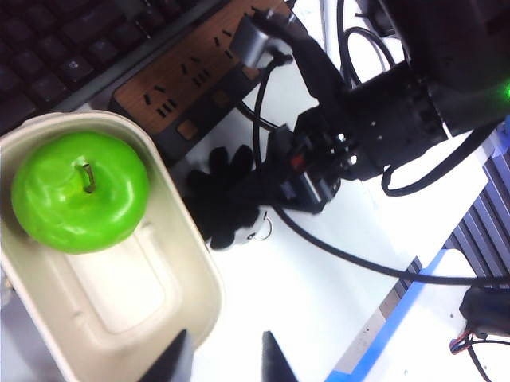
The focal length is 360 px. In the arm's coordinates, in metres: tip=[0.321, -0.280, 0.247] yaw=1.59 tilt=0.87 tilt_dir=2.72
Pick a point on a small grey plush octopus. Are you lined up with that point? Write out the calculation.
Small grey plush octopus: pixel (226, 204)
Spot straight below the gripper: (122, 302)
Gap right in the picture ≈ 0.063 m
Gap up in the picture ≈ 0.076 m
Picture right, in the arm's axes = (cos(yaw), sin(yaw)) = (cos(1.59), sin(1.59)) = (-0.019, 1.000)
Picture up, in the arm's axes = (-sin(yaw), cos(yaw)) = (-1.000, -0.019)
Move = gap right * picture right + gap up * picture up = 0.063 * (-0.019, 1.000) + 0.076 * (-1.000, -0.019) = (-0.077, 0.062) m
Target = tip + move = (0.321, -0.280) + (-0.077, 0.062) = (0.244, -0.218) m
Length of the move = sqrt((-0.077)^2 + 0.062^2) = 0.099 m
Lined up (within 0.02 m)? 0.099 >= 0.02, so no
